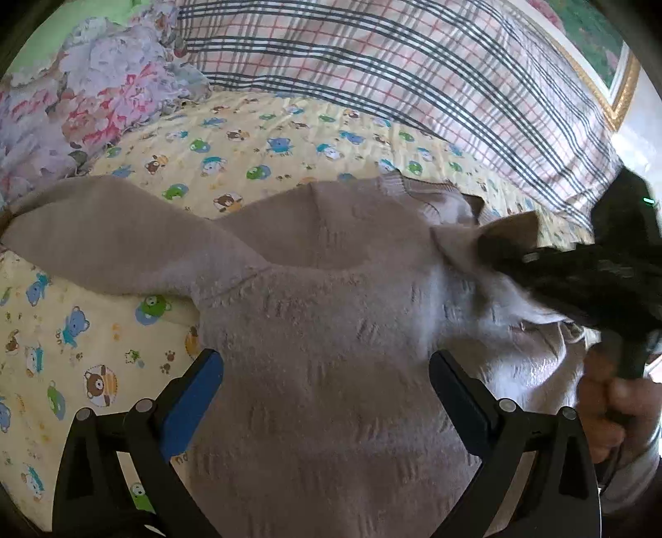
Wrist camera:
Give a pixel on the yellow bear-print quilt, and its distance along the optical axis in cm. 257,140, 28.0 cm
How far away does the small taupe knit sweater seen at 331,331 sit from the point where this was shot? 15.6 cm.
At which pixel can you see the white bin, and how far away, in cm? Not found.
